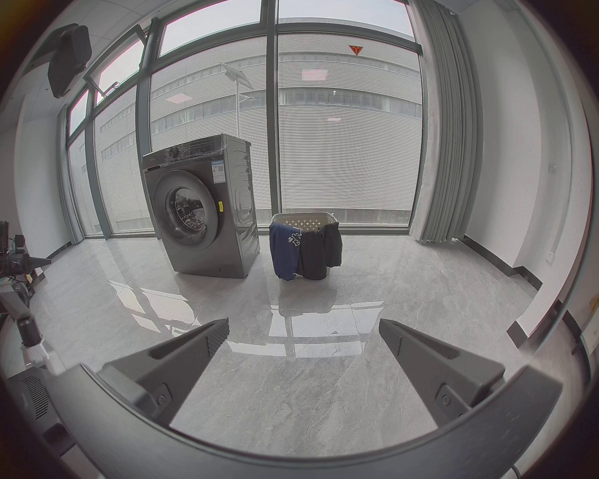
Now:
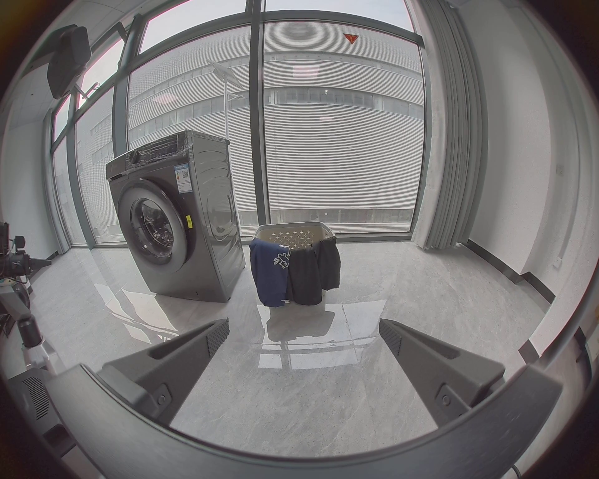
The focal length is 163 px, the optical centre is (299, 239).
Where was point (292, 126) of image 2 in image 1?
[302, 130]
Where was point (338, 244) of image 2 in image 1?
[341, 233]
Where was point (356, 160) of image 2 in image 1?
[359, 160]
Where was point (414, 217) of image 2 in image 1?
[412, 213]
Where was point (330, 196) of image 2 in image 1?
[336, 192]
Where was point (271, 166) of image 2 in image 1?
[283, 164]
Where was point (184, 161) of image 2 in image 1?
[220, 158]
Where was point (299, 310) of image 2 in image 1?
[307, 284]
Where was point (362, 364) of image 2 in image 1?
[359, 327]
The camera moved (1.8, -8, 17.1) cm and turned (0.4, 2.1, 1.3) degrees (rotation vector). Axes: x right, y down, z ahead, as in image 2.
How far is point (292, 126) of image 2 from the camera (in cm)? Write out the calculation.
Same point in image 1: (302, 130)
Lens distortion: too large to triangulate
Depth by eye ≈ 110.5 cm
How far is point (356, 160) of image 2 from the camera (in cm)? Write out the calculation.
Same point in image 1: (359, 160)
Lens distortion: too large to triangulate
Depth by eye ≈ 123.0 cm
